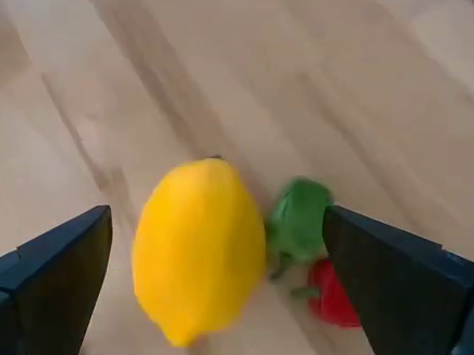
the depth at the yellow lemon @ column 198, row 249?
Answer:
approximately 117 millimeters
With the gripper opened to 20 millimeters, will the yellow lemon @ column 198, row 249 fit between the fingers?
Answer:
no
